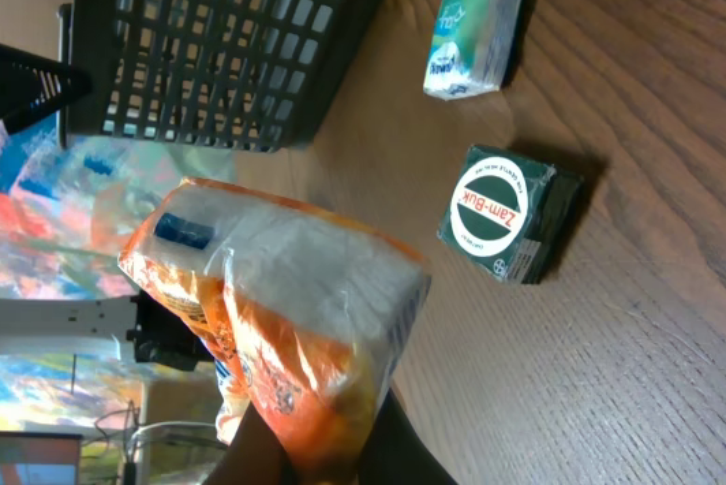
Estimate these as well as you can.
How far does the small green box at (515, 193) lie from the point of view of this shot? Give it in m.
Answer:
0.231
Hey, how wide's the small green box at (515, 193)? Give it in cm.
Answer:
6.4
